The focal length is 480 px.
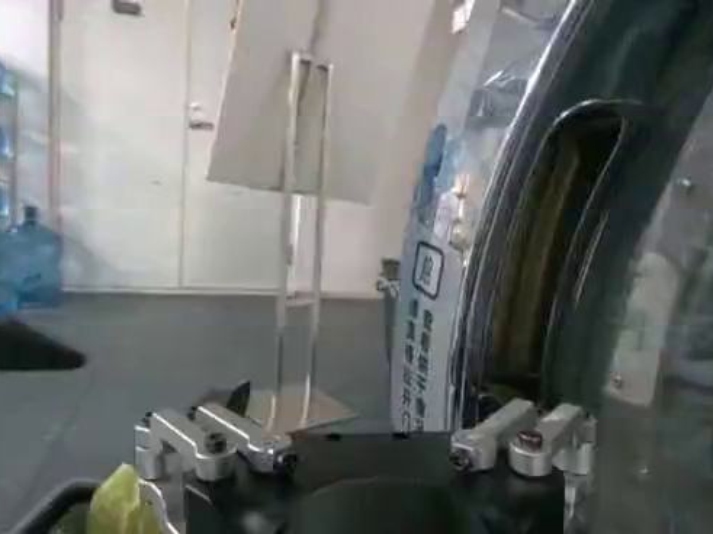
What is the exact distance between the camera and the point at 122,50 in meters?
2.687

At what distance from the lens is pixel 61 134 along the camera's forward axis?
2670mm

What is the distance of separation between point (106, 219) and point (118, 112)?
629 mm

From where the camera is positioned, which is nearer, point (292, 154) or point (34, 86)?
point (292, 154)

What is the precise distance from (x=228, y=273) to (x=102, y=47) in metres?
1.467

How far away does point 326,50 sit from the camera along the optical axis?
1.269 meters

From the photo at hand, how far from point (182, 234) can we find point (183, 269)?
21.6 cm

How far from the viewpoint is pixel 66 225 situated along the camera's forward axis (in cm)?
275.6

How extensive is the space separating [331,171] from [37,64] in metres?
2.110

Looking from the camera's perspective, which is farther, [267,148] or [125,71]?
[125,71]

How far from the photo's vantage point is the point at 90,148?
2.730 metres

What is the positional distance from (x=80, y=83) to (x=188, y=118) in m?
0.602

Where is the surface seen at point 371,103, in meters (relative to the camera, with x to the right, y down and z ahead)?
(0.040, -0.466, 1.385)

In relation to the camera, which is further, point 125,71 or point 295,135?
point 125,71

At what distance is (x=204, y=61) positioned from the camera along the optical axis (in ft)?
9.262

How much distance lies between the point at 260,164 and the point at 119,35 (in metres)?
2.022

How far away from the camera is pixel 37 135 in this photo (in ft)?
8.356

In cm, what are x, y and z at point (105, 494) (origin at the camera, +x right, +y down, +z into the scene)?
(-30.7, 27.7, 56.5)

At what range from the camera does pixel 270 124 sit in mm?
1272

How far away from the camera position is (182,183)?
2.893 metres

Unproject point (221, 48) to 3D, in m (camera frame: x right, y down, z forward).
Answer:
(-0.804, -1.295, 2.835)
